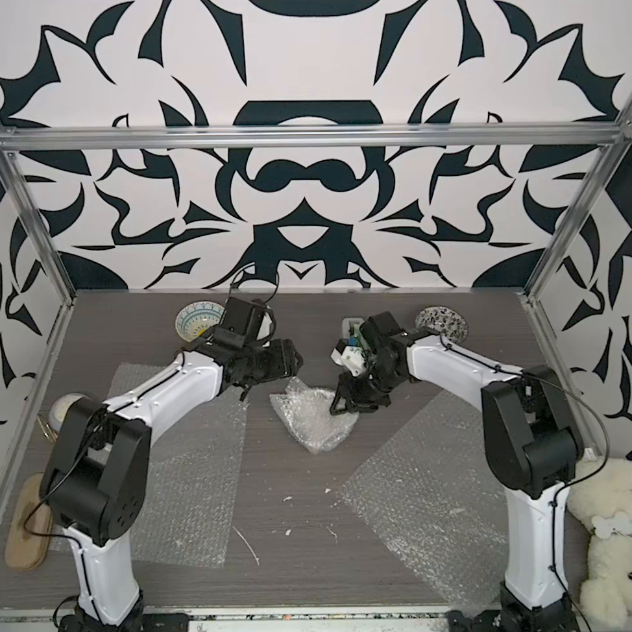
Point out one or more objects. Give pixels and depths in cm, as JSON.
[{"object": "yellow centre patterned bowl", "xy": [193, 319], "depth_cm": 113.3}, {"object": "black white speckled bowl", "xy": [445, 320], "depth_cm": 113.3}, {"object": "white teddy bear", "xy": [603, 495], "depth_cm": 83.1}]
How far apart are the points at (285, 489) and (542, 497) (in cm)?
45.5
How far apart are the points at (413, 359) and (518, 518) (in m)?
0.25
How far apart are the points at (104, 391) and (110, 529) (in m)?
0.59
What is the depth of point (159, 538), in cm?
84.8
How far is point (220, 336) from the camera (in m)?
0.75
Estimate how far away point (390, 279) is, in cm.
125.6
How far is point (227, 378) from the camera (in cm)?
69.5
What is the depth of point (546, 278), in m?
1.21
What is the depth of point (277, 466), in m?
0.93
